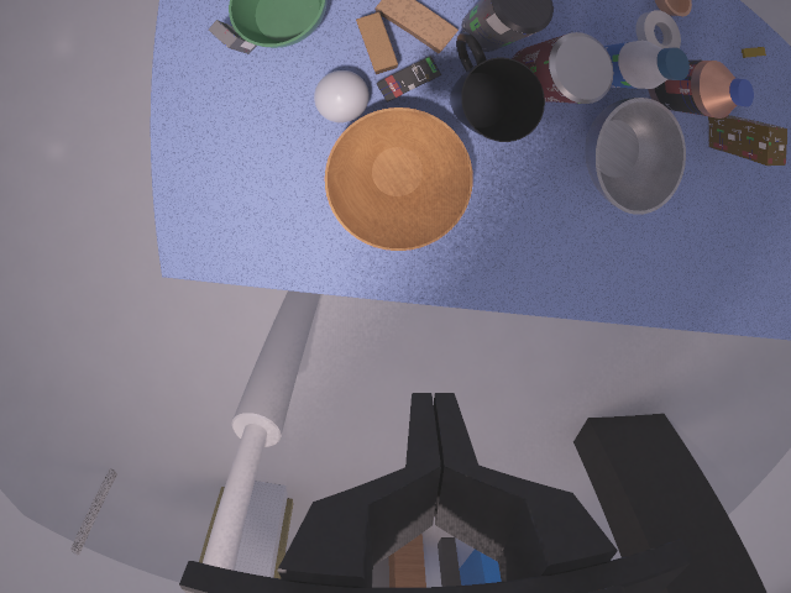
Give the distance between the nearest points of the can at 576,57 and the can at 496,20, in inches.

0.7

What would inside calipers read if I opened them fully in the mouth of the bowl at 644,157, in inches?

5.0

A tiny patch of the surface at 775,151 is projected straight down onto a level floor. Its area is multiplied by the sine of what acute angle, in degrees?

90

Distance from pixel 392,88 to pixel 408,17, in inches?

3.2

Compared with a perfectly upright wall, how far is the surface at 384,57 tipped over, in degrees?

90

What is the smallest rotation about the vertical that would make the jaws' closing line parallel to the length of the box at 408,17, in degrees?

35

